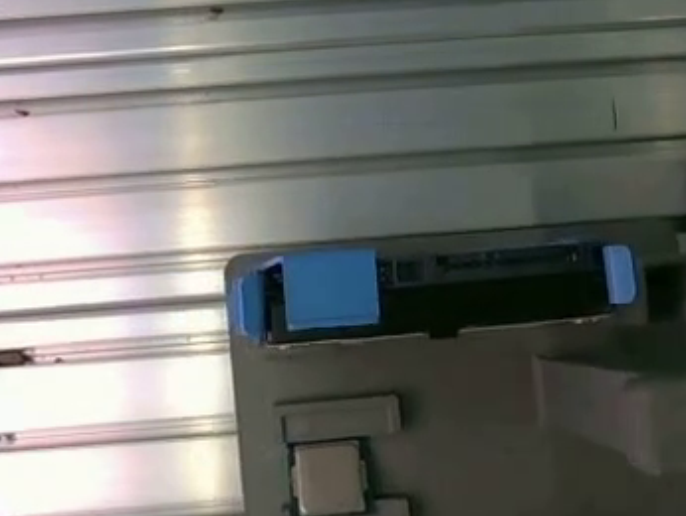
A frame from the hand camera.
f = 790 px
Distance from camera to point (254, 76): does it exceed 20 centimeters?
yes
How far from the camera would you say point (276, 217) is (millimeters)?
around 381 millimeters
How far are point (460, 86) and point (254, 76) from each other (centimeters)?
around 10.1 centimeters
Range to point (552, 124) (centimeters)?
around 38.9 centimeters
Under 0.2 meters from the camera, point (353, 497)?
no
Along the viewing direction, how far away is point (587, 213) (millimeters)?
around 386 millimeters
